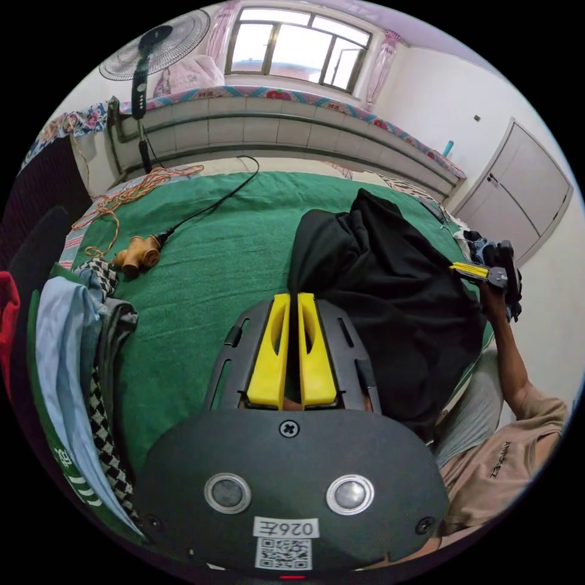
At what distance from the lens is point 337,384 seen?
2.58 inches

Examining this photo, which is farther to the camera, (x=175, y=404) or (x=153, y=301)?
(x=153, y=301)

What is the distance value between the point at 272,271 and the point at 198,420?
0.850 feet

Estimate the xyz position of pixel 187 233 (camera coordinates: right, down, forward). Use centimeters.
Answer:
(-22.4, -13.5, 30.5)

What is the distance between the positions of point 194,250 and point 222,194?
184mm

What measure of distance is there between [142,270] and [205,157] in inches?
41.71

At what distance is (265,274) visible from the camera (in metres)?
0.28

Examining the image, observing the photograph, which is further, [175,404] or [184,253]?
[184,253]

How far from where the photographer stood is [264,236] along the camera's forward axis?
32.7 cm

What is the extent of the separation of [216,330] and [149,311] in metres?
0.13

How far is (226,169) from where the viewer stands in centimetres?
45.9

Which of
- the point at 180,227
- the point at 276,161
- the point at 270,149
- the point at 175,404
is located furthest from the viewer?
the point at 270,149

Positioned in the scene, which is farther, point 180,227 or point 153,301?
point 180,227

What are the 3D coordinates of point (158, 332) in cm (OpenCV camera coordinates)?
(-20.6, 5.3, 20.6)

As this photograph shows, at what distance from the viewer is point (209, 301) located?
24.5 centimetres

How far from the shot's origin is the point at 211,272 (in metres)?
0.27

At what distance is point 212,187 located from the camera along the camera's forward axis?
365 millimetres

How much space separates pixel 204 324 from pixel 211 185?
38.0 centimetres

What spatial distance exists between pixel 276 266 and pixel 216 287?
0.11 meters

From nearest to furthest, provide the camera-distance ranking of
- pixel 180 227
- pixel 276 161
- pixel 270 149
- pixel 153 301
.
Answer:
pixel 153 301 → pixel 180 227 → pixel 276 161 → pixel 270 149

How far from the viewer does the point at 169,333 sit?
0.21m

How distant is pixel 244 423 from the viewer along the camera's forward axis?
46 mm

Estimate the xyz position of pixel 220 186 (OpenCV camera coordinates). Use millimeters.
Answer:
(-193, -289, 369)
